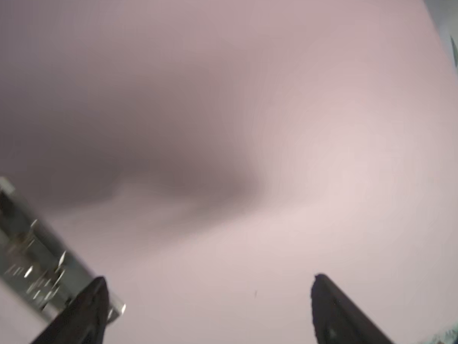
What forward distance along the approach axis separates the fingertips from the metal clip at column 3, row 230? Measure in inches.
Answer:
roughly 1.8 inches
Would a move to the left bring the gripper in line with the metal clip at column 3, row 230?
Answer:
yep
